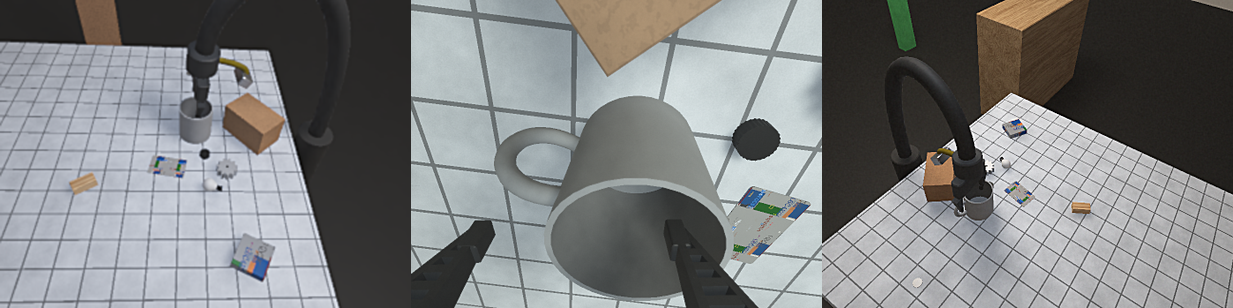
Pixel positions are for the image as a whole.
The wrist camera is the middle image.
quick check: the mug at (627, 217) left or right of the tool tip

Right.

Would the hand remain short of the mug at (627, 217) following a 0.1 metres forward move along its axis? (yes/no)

No.

